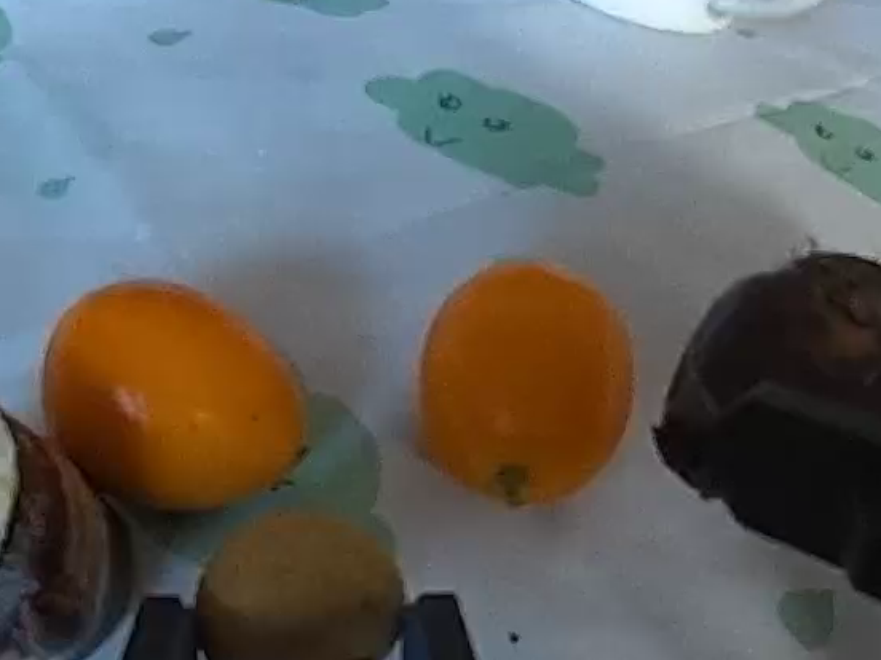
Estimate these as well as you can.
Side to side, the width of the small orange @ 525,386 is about 35 mm.
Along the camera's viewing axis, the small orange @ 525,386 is 145 mm out.
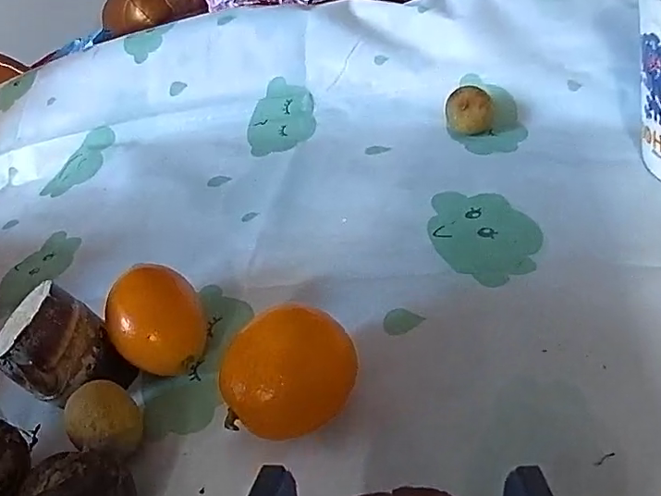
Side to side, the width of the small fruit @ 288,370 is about 37 mm.
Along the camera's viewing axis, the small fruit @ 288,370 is 149 mm out.
